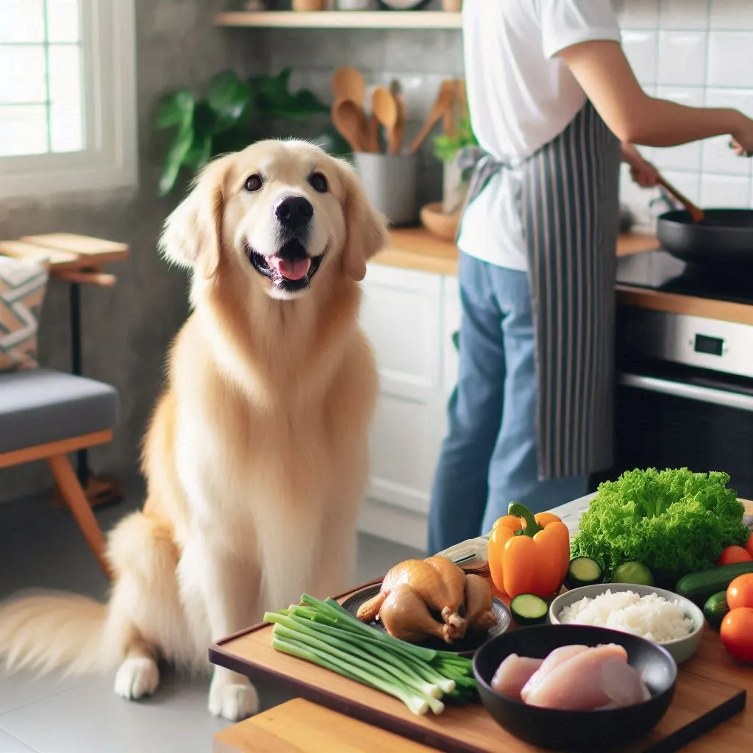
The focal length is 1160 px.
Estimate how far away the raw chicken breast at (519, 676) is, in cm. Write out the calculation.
Edge pixels: (526, 657), (503, 695)
Actual size ~ 4.2 cm
Size in the image = sqrt((526 - 503)**2 + (695 - 657)**2) = 44 px
Distance = focal length * actual size / size in the image = 1160 * 4.2 / 44 = 110.7 cm
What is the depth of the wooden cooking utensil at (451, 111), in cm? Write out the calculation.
Edge pixels: (453, 80), (449, 135)
Actual size ~ 17.5 cm
Size in the image = sqrt((453 - 449)**2 + (135 - 80)**2) = 55 px
Distance = focal length * actual size / size in the image = 1160 * 17.5 / 55 = 369.1 cm
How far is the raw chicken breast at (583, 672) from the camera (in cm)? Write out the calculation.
Edge pixels: (521, 695), (642, 681)
Actual size ~ 10.7 cm
Size in the image = sqrt((642 - 521)**2 + (695 - 681)**2) = 122 px
Distance = focal length * actual size / size in the image = 1160 * 10.7 / 122 = 101.7 cm
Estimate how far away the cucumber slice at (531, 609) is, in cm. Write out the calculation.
Edge pixels: (509, 608), (549, 608)
Actual size ~ 4.2 cm
Size in the image = 549 - 509 = 40 px
Distance = focal length * actual size / size in the image = 1160 * 4.2 / 40 = 121.8 cm
